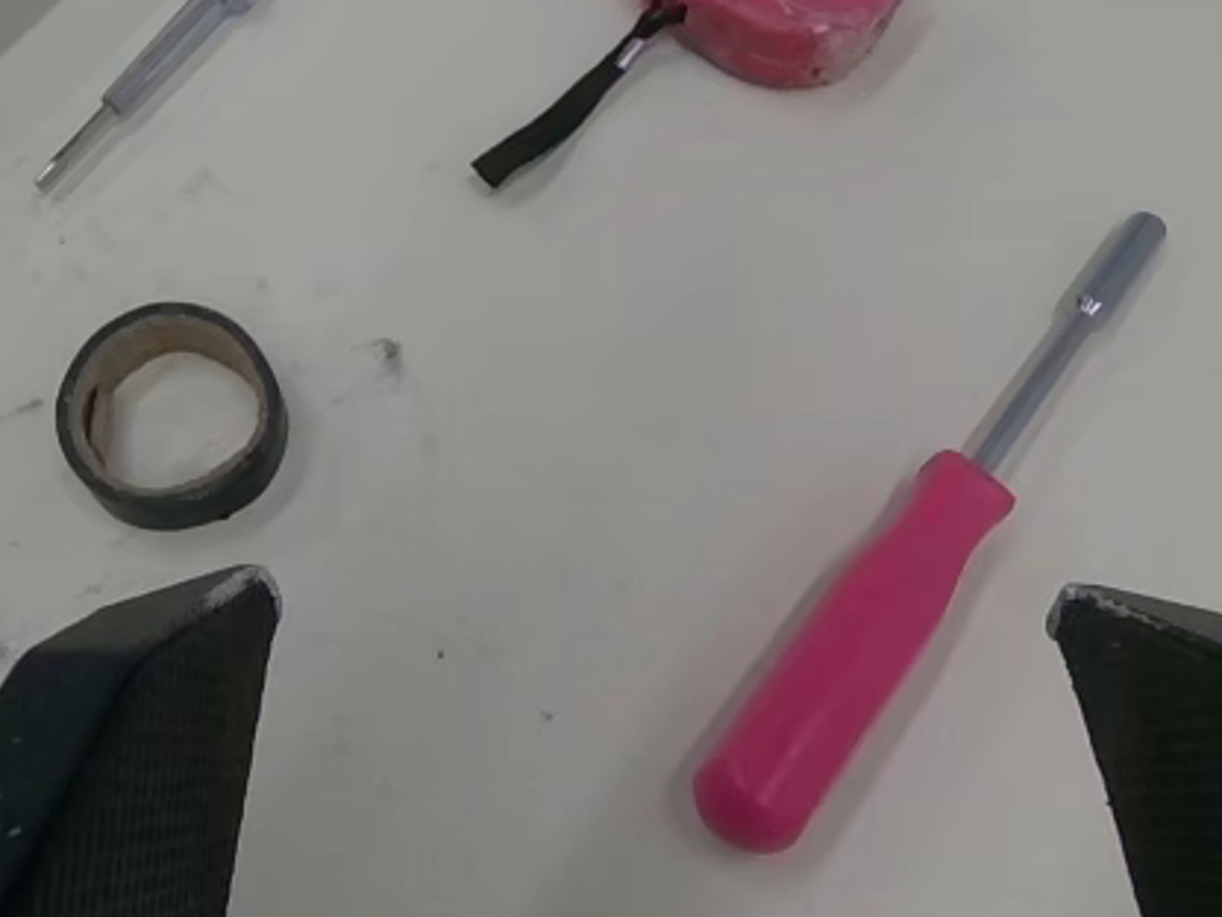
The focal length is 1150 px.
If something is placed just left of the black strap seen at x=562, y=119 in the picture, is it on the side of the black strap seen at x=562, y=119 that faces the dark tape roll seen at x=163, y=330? Yes.
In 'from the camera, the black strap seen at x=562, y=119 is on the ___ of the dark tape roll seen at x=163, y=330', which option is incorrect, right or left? Left.
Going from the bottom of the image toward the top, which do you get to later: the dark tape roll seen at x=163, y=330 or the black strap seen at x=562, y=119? The black strap.
